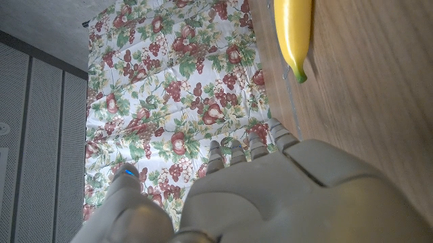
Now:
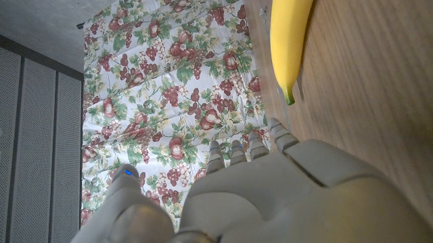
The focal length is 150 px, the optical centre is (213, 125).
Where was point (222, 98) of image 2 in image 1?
[225, 92]
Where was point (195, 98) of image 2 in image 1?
[198, 92]
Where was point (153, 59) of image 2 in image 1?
[156, 55]
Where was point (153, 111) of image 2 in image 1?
[155, 107]
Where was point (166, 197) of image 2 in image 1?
[167, 193]
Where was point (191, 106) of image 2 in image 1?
[193, 101]
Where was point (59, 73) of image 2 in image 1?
[66, 73]
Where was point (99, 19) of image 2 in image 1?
[104, 17]
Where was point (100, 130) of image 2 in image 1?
[103, 126]
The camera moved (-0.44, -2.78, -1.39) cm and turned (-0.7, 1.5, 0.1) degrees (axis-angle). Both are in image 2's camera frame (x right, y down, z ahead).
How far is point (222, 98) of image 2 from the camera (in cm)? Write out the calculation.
Same point in image 1: (225, 92)
Lens distortion: small
With the camera's turn undone = (225, 92) rotated by (0.7, -1.5, -0.1) degrees = (221, 90)
Parallax in y = 90 - 98 = -8 px, too small to triangulate
Depth by eye ≈ 64.0 cm
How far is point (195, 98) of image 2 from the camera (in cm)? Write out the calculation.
Same point in image 1: (198, 92)
Lens distortion: small
With the camera's turn undone = (198, 92) rotated by (0.7, -1.5, -0.1) degrees = (194, 90)
Parallax in y = 90 - 98 = -8 px, too small to triangulate
Depth by eye ≈ 67.3 cm
